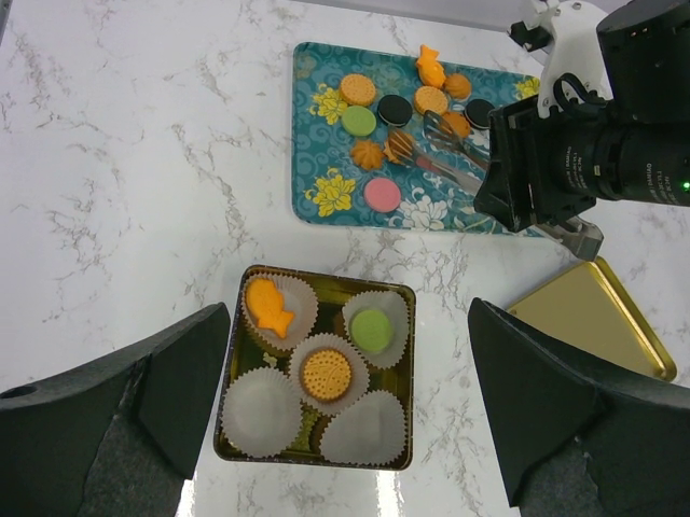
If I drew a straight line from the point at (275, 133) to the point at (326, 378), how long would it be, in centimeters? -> Approximately 29.7 cm.
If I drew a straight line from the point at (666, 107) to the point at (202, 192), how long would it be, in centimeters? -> Approximately 41.1 cm.
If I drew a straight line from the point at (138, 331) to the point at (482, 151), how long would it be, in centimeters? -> Approximately 46.7 cm.
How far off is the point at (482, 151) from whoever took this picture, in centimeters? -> Approximately 56.7 cm.
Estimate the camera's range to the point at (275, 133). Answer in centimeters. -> Approximately 51.2 cm.
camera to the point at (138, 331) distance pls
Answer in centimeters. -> Approximately 40.2 cm.
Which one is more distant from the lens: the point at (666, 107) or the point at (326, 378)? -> The point at (326, 378).
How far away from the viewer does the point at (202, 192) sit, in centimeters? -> Approximately 46.5 cm.
